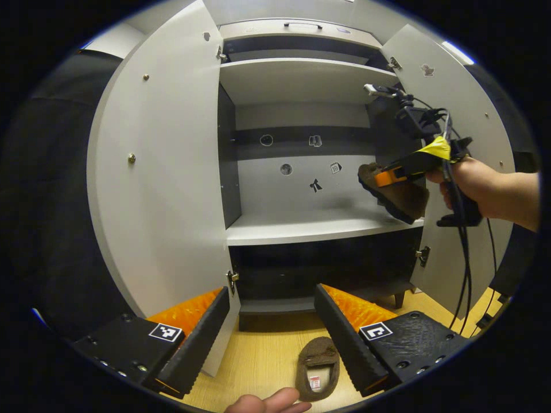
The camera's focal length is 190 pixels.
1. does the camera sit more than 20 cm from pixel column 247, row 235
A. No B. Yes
B
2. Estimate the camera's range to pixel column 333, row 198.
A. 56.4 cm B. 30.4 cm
A
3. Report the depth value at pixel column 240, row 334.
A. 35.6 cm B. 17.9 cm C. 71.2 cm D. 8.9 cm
A
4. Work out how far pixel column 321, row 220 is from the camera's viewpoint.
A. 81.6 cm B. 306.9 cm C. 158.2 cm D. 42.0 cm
D
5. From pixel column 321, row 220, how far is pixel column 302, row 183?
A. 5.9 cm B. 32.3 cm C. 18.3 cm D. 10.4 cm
C
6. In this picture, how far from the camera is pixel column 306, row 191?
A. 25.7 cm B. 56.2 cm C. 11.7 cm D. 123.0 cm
B
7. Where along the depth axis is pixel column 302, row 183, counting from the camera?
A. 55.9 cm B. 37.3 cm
A
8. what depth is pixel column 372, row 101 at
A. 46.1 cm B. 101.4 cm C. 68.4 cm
A
